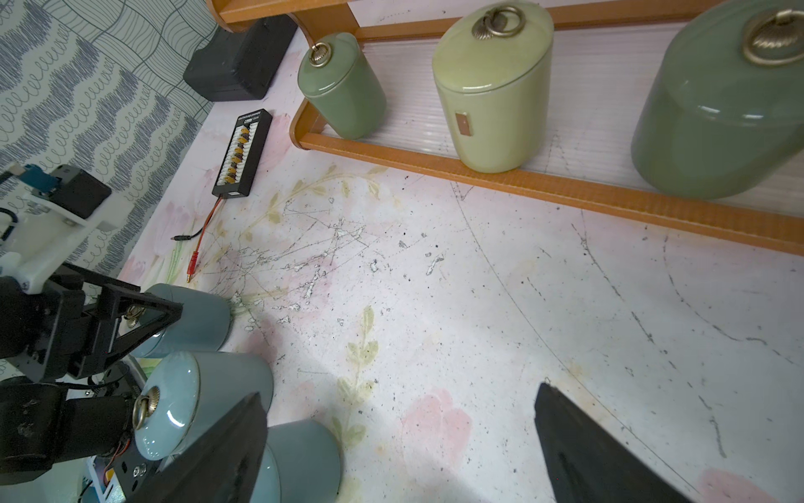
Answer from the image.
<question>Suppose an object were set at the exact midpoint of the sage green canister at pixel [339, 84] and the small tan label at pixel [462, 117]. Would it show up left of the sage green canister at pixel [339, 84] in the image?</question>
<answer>no</answer>
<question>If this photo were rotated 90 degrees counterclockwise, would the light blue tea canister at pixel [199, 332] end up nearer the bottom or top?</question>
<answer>bottom</answer>
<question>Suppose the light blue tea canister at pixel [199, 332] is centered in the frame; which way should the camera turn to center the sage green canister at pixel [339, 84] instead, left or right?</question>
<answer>right</answer>
